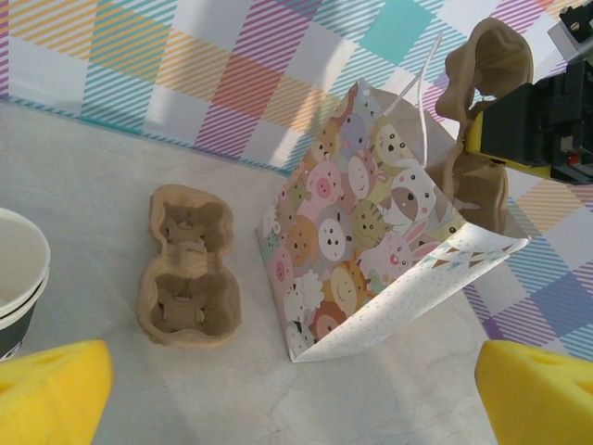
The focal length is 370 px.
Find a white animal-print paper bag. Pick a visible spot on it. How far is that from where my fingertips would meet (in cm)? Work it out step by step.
Where the fingertips would meet: pixel (294, 361), depth ≈ 9.3 cm
White animal-print paper bag: pixel (367, 246), depth ≈ 35.4 cm
Ahead = object depth − fingertip depth = 35.4 − 9.3 = 26.1 cm
Right of the fingertips ≈ 7.3 cm
Down from the fingertips ≈ -1.3 cm
Straight-line distance = √(ahead² + right² + down²) = √(26.1² + 7.3² + (-1.3)²) = 27.1 cm
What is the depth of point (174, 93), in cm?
55.3
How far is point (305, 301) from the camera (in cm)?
42.4
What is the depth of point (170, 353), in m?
0.376
